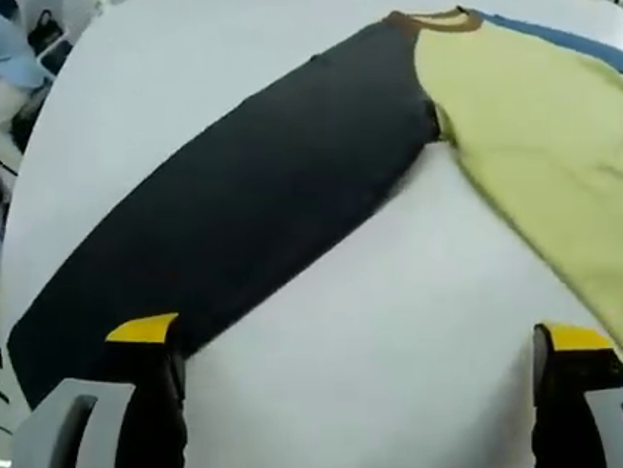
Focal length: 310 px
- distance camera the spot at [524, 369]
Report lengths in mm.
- Its depth is about 104 mm.
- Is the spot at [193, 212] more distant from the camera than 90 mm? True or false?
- True
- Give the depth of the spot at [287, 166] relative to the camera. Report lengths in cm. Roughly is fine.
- It's roughly 17 cm from the lens.
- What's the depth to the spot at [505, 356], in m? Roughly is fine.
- About 0.11 m from the camera.
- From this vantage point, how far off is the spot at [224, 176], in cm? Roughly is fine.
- It's about 17 cm away.
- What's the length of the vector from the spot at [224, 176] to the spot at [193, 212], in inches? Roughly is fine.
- Just about 1 in.
